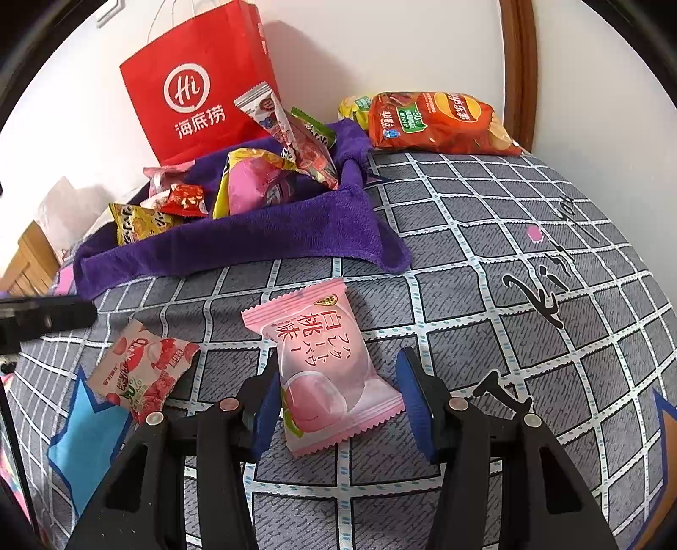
> Judge whether the spot at (371, 488) lies more than 6 cm away from the camera. Answer yes or no.
Yes
> What's the distance from my viewpoint to the spot at (340, 508)? Report lengths in centimetres.
7.7
> i need the depth for the spot at (401, 442)
Report lengths in centimetres.
9.4
> What's the z-distance of the spot at (298, 107) from the camera? Report lengths in centimetres.
39.8
> At what distance from the camera does the spot at (365, 290) appear? Report lengths in centimetres.
14.9
> What's the distance to the spot at (398, 419) from the camera position? Report lengths in centimetres.
10.2
